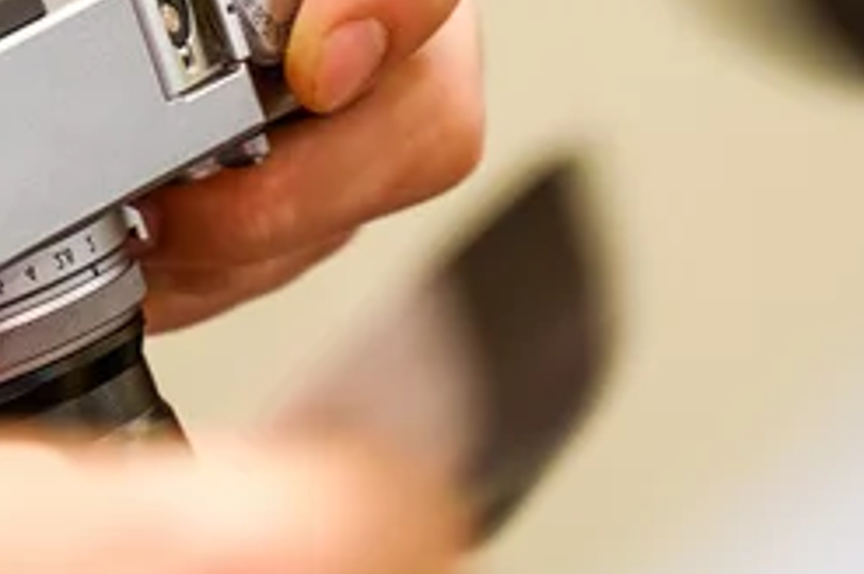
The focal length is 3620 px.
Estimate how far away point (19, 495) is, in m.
0.397
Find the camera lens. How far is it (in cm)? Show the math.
Location: (75, 341)
Endpoints: (61, 243), (89, 432)
Apparent size = √((89 - 61)² + (432 - 243)²) = 191 px
Actual size ≈ 2.6 cm
Depth = focal length × actual size / apparent size = 3620 × 2.6 / 191 = 49.3 cm
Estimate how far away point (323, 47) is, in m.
0.523
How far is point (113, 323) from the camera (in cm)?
49.9
